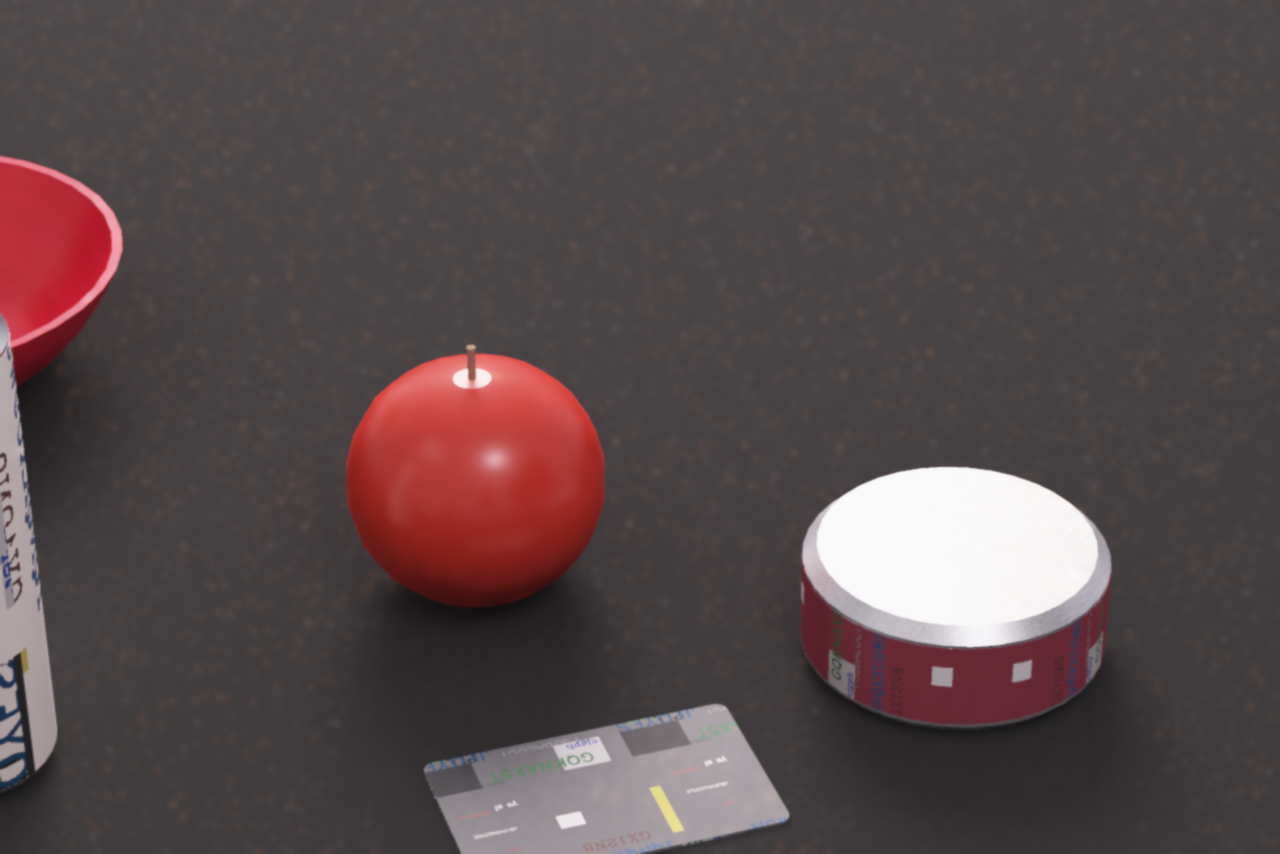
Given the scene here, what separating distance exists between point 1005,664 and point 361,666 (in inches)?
7.10

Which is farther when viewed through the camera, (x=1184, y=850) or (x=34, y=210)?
(x=34, y=210)

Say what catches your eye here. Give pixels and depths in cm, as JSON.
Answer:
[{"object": "can", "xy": [955, 598], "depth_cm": 93.5}]

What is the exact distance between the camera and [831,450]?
1062 millimetres

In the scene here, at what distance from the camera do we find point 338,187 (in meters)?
1.207

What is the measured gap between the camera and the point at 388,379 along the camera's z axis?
3.605 feet

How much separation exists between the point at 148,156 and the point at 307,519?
0.243 m

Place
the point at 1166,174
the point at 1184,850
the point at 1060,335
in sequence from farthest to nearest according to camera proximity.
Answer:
the point at 1166,174 > the point at 1060,335 > the point at 1184,850

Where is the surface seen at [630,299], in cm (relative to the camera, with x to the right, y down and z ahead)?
(-0.3, -4.2, 114.0)

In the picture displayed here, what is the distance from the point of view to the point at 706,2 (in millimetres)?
1331

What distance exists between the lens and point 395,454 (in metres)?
0.958

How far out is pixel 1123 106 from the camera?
1255mm

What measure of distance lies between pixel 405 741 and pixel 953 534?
0.161 meters

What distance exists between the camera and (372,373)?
110.2cm

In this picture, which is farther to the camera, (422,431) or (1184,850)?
(422,431)

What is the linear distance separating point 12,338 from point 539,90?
245 millimetres

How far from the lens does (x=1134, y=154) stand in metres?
1.224

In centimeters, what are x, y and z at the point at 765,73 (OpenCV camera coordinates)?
(4.6, -13.0, 127.9)
